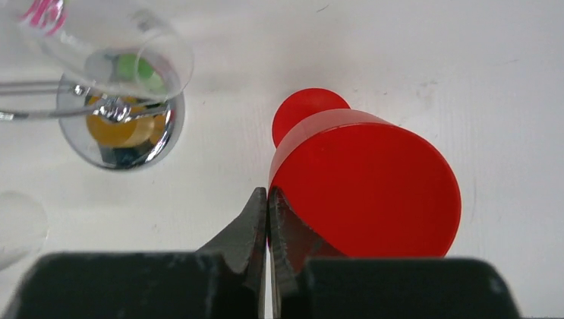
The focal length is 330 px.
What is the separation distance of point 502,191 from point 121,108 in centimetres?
41.9

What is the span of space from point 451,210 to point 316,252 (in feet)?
0.30

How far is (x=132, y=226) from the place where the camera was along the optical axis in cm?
39.3

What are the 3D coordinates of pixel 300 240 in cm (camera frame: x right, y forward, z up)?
(0.5, 8.7, -2.1)

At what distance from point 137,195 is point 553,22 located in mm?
481

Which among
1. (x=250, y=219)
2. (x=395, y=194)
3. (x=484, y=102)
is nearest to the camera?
(x=250, y=219)

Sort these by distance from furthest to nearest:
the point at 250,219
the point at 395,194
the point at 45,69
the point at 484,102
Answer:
the point at 45,69, the point at 484,102, the point at 395,194, the point at 250,219

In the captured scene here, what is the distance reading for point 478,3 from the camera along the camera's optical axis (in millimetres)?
331

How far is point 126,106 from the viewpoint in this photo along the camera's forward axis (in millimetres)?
353

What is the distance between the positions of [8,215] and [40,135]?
116mm

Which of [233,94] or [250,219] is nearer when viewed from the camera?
[250,219]

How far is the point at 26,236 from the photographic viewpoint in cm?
40.8

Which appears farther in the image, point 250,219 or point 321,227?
point 321,227

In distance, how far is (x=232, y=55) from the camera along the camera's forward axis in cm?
35.8

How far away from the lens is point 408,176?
0.470 feet

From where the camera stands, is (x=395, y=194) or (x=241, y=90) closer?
(x=395, y=194)

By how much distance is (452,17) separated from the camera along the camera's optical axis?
0.34 meters

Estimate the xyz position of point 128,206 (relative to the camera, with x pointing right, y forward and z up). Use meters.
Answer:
(-0.186, 0.390, -0.057)

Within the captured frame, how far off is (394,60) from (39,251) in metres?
0.49

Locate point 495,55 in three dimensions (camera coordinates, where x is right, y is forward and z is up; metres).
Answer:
(0.217, 0.336, 0.106)

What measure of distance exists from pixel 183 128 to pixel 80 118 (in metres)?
0.12

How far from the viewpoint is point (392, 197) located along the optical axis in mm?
146

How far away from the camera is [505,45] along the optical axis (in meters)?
0.33
